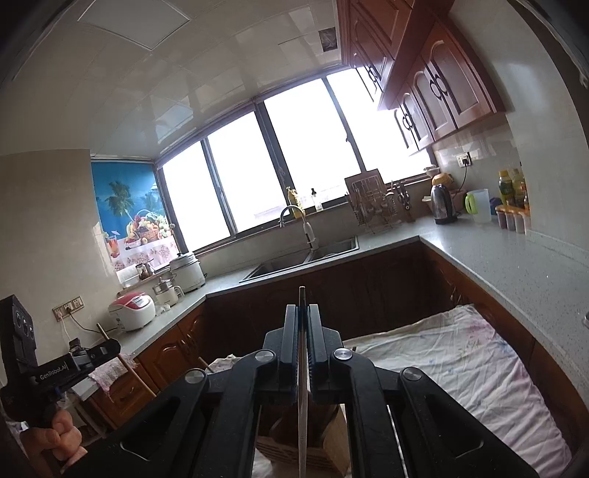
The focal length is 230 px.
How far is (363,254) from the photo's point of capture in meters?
1.19

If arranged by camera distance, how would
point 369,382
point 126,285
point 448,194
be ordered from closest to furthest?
point 369,382
point 448,194
point 126,285

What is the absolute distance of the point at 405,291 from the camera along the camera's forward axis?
1.19 m

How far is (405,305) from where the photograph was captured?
121.2 centimetres

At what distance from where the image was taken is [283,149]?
1.88 metres

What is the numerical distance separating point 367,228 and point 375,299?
588 mm

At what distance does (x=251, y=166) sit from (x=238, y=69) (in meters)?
0.93

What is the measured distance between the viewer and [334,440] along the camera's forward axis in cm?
20.7

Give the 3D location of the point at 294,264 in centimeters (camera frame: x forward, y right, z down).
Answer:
(159.8, -3.3, 8.8)

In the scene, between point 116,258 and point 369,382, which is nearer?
point 369,382

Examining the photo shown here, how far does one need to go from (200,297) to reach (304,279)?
0.76m

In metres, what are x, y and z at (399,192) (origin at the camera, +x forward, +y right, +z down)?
(1.421, 0.694, -0.416)

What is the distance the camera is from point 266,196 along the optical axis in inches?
79.45

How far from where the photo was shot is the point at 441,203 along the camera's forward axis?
107.7cm

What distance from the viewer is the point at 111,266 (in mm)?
1286

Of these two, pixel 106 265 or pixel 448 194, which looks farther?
pixel 106 265

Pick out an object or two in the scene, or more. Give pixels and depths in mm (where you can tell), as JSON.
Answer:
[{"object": "thin metal utensil", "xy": [302, 403]}, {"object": "rice cooker", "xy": [133, 310], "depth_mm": 1061}]

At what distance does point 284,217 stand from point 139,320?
134.8 cm
